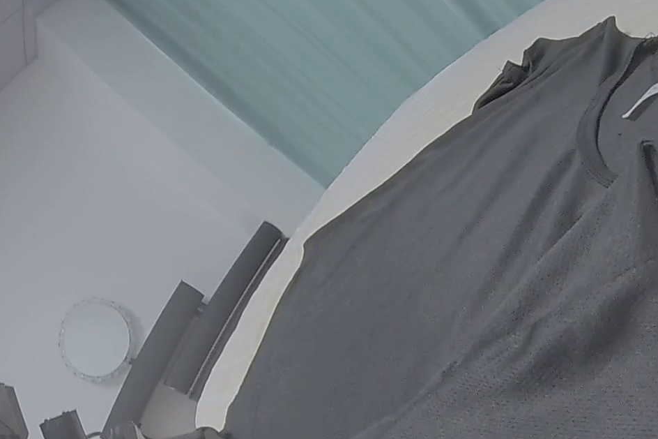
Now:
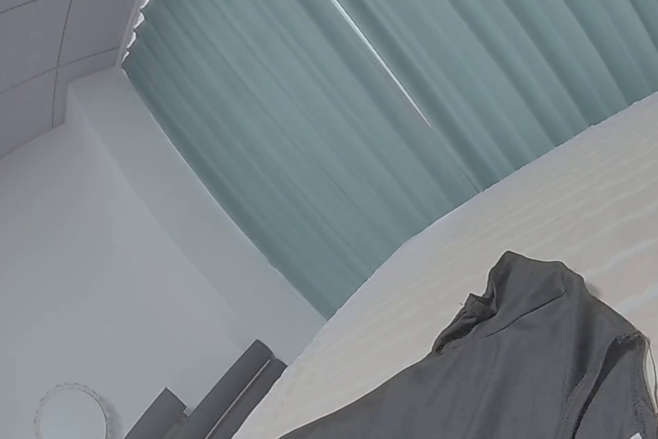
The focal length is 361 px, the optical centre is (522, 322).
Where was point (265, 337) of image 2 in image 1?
[272, 218]
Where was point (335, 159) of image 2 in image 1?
[327, 25]
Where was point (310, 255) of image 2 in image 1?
[309, 129]
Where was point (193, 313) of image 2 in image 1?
[198, 205]
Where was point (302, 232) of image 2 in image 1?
[299, 107]
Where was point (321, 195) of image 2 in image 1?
[315, 65]
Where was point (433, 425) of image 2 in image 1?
[449, 186]
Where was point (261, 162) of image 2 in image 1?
[248, 42]
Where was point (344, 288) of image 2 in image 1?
[348, 159]
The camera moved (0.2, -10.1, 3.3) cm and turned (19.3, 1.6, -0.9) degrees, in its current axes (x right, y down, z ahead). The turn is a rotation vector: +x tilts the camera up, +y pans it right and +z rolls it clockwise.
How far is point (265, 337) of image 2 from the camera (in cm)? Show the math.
Same point in image 1: (272, 218)
Lens distortion: too large to triangulate
Estimated depth ≈ 212.0 cm
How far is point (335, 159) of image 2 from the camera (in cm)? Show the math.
Same point in image 1: (327, 25)
Lens distortion: too large to triangulate
Estimated depth ≈ 171.0 cm
